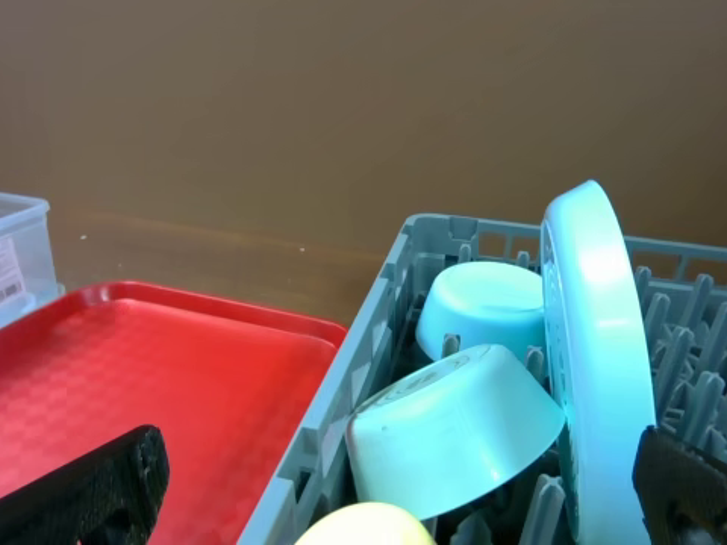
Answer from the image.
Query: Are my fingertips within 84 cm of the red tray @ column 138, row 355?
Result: Yes.
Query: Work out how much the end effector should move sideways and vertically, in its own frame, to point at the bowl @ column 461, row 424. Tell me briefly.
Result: You'd move 2.5 cm to the right and 7.6 cm down.
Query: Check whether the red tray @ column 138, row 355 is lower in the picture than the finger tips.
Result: No.
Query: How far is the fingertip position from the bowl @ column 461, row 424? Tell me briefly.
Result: Around 12.3 cm, I'd say.
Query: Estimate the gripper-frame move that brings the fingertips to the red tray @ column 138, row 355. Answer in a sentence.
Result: Move the gripper 22.6 cm to the left, 16.7 cm down and 27.6 cm forward.
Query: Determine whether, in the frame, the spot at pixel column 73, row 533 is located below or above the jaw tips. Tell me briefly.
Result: The spot at pixel column 73, row 533 appears below the jaw tips in the frame.
